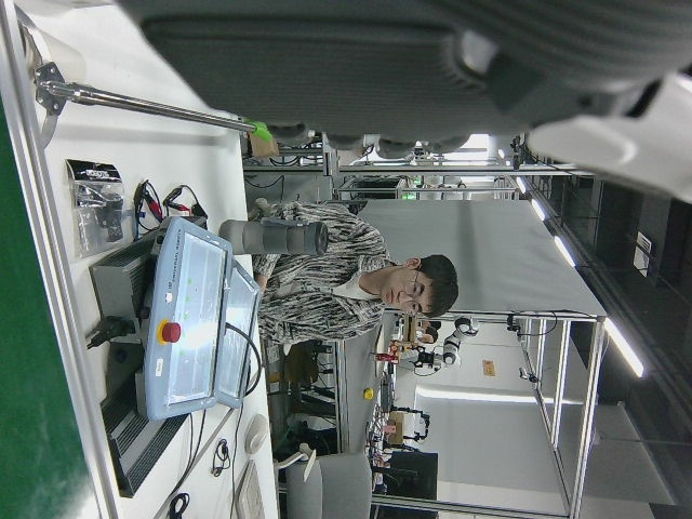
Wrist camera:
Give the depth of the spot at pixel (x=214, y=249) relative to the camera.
about 872 mm
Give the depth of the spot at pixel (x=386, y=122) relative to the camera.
about 95 mm
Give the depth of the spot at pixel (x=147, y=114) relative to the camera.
about 811 mm
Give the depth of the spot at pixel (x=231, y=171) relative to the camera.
about 1140 mm
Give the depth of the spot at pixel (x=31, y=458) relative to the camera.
about 268 mm
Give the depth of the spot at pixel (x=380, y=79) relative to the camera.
about 82 mm
